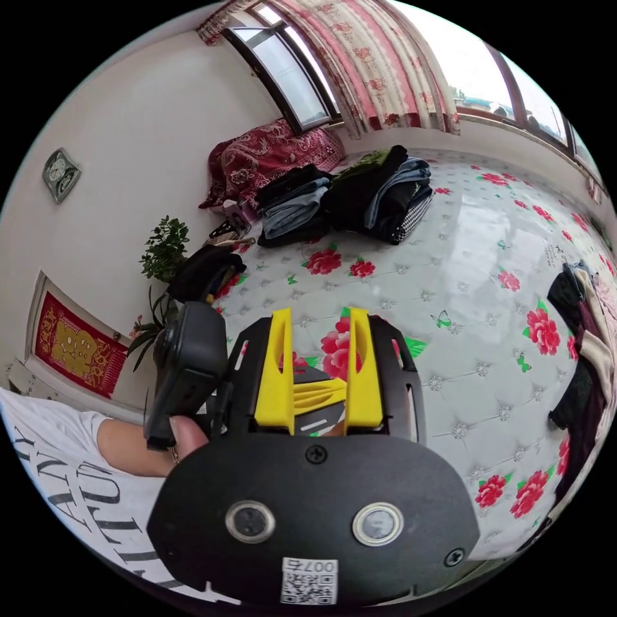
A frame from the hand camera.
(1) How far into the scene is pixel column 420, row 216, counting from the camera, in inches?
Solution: Depth: 22.4 in.
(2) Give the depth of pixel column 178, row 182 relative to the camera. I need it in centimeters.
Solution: Somewhere near 103.0 cm.
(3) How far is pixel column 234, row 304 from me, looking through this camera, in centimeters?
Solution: Depth: 78.7 cm.
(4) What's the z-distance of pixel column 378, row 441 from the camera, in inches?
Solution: It's about 1.8 in away.
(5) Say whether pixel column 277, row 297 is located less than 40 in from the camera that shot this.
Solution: yes
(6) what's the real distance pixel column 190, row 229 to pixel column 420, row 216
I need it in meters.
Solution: Somewhere around 1.695 m.
